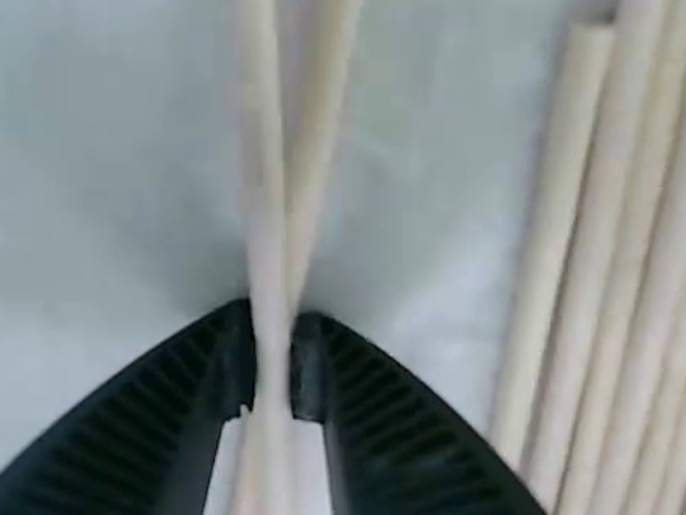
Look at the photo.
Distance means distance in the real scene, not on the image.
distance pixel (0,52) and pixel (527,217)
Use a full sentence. The real-world distance between pixel (0,52) and pixel (527,217) is approximately 0.091 m.
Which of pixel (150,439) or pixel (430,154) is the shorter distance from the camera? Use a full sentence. Between pixel (150,439) and pixel (430,154), the one that comes first in depth is pixel (150,439).
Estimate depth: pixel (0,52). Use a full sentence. The depth of pixel (0,52) is 0.110 m.
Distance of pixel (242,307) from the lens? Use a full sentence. Measured from the camera, pixel (242,307) is 0.129 m away.
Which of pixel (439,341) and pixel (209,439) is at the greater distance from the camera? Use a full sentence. Ranking pixel (439,341) and pixel (209,439) by depth, the farther comes out as pixel (439,341).
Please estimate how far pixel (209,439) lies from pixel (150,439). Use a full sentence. The distance of pixel (209,439) from pixel (150,439) is about 0.017 m.
